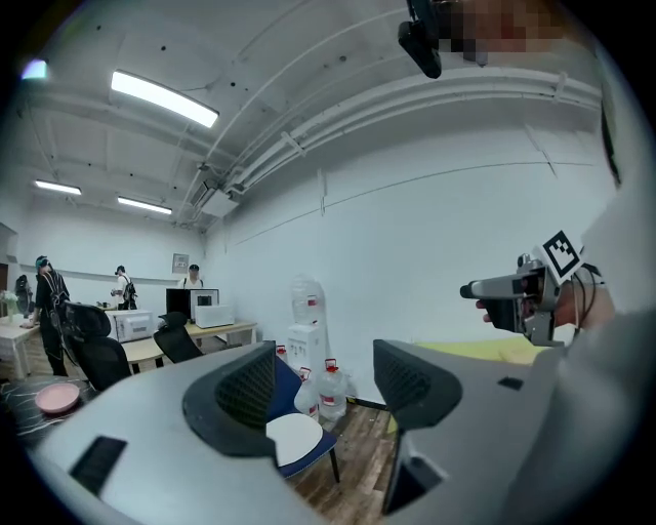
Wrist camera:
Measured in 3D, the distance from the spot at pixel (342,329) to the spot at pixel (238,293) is 227 centimeters.
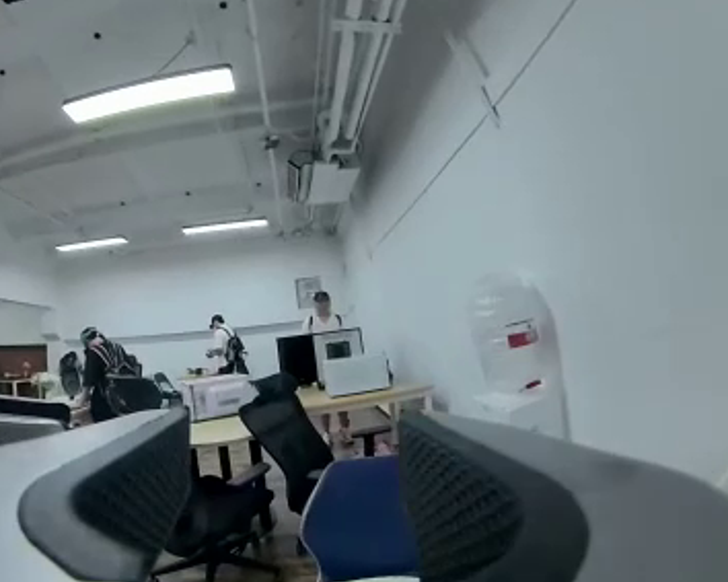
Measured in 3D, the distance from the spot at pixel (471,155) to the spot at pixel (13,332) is 807 centimeters.
